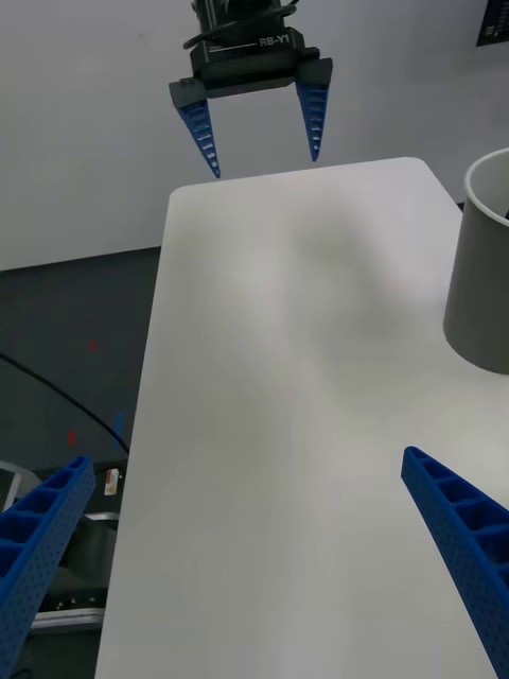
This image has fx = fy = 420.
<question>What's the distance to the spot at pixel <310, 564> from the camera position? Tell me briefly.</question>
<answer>1.4 feet, roughly.</answer>
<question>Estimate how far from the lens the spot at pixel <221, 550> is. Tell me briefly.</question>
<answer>Depth: 1.5 feet.</answer>
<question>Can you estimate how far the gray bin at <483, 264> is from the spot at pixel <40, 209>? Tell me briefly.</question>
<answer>roughly 6.4 feet</answer>
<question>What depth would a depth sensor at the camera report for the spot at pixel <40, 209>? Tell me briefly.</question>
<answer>I'd estimate 6.2 feet.</answer>
